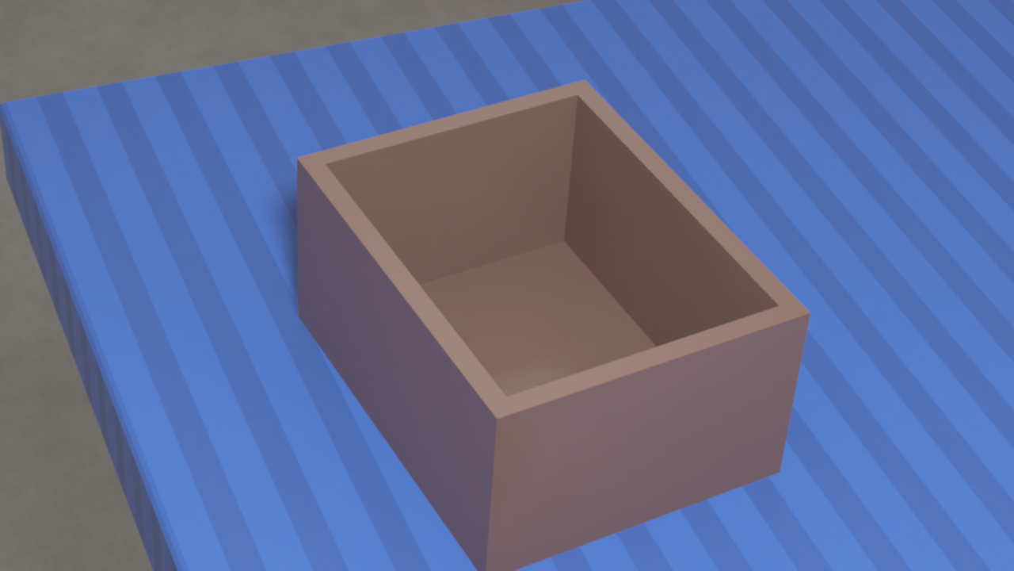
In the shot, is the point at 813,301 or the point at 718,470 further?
the point at 813,301

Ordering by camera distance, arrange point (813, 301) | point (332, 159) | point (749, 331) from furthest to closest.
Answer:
point (813, 301)
point (332, 159)
point (749, 331)

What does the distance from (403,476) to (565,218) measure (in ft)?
0.312

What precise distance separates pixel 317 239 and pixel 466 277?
53 millimetres

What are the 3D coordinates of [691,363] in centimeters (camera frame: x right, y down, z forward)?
(4.0, 1.7, 46.9)

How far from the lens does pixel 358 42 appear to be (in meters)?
0.640

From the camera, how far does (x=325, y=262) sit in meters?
0.515

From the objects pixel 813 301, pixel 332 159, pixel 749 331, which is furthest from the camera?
pixel 813 301

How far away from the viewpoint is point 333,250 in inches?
20.00

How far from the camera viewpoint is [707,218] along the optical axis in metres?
0.504

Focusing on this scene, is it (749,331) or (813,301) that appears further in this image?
(813,301)

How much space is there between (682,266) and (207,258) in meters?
0.127

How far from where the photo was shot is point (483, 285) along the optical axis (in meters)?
0.553

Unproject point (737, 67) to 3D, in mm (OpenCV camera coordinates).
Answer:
(68, -64, 641)

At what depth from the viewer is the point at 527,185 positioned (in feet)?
1.803

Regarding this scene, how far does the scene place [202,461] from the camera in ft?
1.651

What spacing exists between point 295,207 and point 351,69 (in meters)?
0.067

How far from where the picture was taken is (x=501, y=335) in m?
0.539

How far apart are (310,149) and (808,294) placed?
14.3 cm

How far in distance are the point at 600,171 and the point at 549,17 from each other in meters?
0.129

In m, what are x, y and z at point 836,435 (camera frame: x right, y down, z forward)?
(0.080, 0.036, 0.522)

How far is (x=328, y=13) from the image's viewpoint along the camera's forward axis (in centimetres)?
214.6
